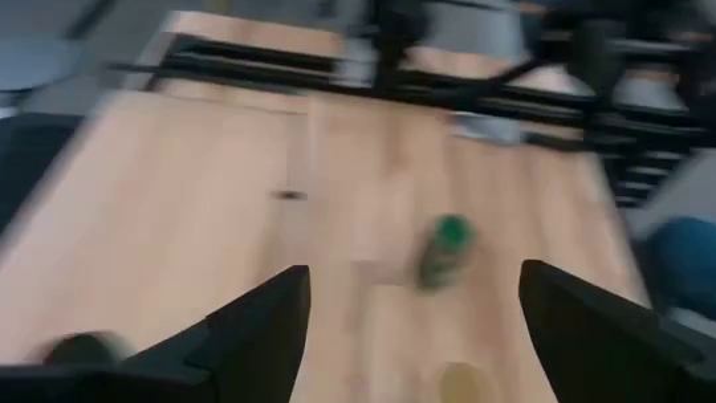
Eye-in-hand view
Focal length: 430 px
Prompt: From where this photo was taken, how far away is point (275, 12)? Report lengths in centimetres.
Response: about 226.5 cm

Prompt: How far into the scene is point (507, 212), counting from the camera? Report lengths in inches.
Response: about 25.0 in

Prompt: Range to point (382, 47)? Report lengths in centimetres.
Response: about 67.7 cm

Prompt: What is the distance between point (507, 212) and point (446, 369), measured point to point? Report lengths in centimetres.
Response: about 33.4 cm

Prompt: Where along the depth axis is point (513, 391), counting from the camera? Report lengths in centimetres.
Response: about 46.8 cm

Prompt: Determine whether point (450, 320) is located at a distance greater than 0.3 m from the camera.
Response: yes

